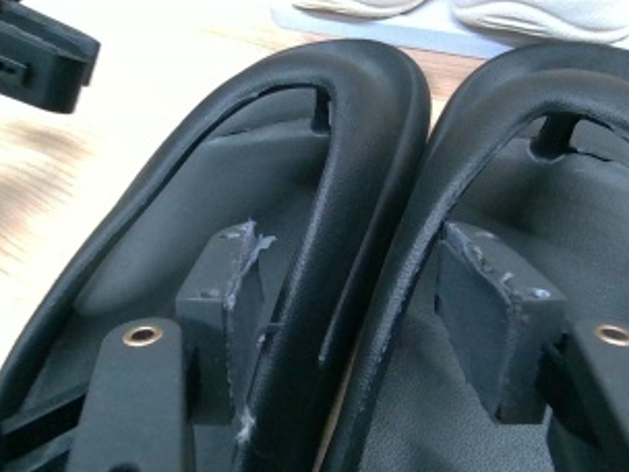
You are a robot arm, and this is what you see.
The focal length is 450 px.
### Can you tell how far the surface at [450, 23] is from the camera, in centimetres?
22.5 centimetres.

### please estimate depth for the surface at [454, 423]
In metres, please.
0.117 metres.

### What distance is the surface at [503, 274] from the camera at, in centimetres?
7.8 centimetres.

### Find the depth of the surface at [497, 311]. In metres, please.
0.076 metres.

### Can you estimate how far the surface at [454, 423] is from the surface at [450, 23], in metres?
0.192 metres.

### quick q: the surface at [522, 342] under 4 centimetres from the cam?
Nope.

